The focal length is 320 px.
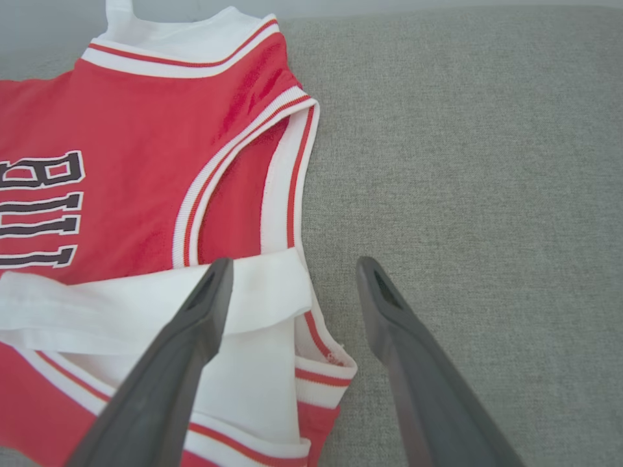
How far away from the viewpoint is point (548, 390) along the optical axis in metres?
0.131

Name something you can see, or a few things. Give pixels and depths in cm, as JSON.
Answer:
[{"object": "white shoulder strap", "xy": [104, 305], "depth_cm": 13.0}]

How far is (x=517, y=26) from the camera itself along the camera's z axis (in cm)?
22.2

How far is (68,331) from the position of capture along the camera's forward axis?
0.394 ft

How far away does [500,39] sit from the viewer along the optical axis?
0.215 meters

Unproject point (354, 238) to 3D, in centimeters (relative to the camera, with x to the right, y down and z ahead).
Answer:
(2.1, 0.2, 15.6)

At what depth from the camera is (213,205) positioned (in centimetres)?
16.5

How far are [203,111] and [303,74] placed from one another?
69 millimetres

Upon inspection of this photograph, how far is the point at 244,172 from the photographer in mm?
171

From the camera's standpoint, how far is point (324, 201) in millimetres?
165

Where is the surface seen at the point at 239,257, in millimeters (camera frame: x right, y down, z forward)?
(-35, 11, 153)

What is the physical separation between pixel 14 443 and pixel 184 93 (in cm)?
19.6

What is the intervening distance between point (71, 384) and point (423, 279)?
15.5 centimetres

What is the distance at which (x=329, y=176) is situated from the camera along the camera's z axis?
17.0cm

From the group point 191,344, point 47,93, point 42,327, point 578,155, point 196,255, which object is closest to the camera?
point 191,344

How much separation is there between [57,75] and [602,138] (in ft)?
1.203

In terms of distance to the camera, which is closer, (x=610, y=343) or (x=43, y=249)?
(x=610, y=343)

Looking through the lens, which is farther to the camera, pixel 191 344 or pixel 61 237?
pixel 61 237
